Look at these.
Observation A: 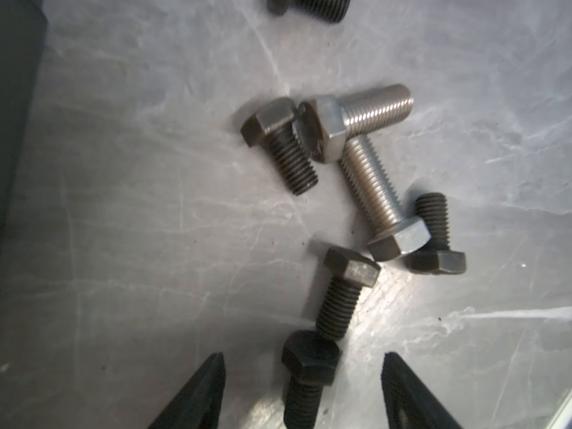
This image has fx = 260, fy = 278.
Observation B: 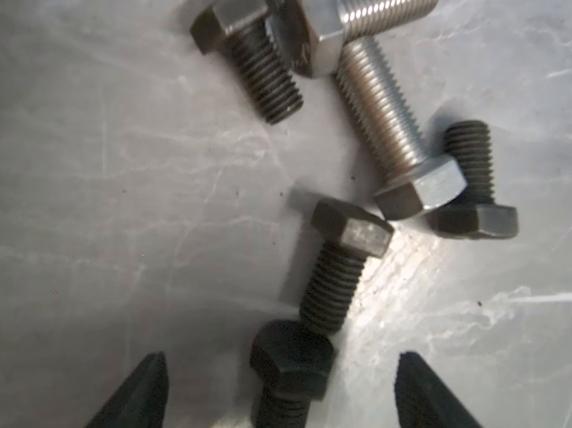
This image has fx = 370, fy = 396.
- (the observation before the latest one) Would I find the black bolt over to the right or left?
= right
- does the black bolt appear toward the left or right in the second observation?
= right
